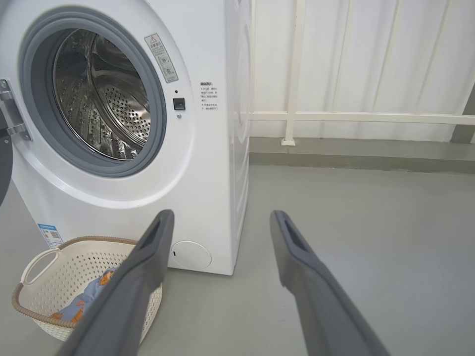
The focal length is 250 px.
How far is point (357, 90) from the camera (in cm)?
108.0
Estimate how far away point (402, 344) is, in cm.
45.5
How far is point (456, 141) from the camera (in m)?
1.10
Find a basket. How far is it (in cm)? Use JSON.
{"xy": [89, 253], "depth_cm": 61.4}
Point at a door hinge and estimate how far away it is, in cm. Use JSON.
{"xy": [4, 98], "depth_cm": 48.5}
